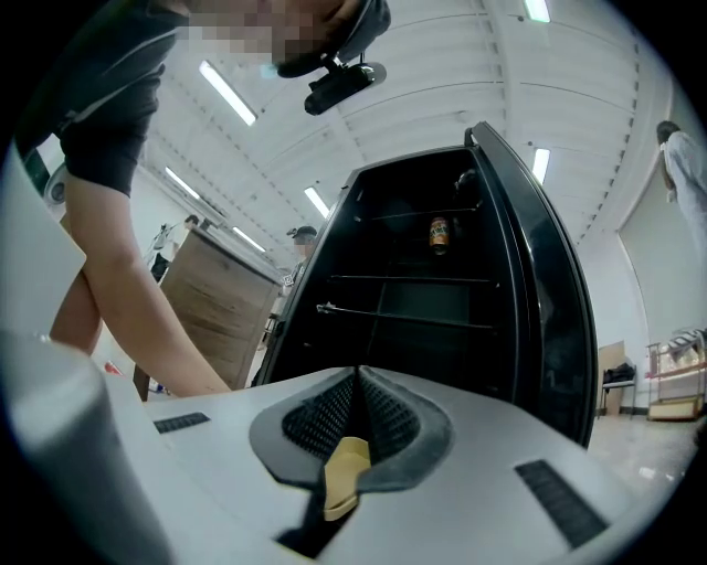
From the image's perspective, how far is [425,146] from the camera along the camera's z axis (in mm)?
1719

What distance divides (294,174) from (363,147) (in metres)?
1.34

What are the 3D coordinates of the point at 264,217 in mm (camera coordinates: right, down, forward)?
(-2320, -1669, 3715)

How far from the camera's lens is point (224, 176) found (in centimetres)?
261.0

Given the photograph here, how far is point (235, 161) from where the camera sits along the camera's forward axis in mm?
2308

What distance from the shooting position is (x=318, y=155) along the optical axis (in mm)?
2135

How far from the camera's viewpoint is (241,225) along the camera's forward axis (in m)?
4.15

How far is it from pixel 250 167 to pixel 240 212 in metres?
1.62

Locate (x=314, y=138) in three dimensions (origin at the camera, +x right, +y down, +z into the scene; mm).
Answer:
(-608, -2093, 1896)

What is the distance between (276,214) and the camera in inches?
139.44

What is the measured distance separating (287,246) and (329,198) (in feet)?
8.08

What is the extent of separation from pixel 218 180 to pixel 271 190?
4.698 ft

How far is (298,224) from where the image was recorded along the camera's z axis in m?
3.76

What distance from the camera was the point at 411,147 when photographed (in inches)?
70.16

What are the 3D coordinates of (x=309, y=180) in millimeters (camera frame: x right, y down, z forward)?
(-824, -1829, 2594)

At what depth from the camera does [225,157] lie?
2.20 metres
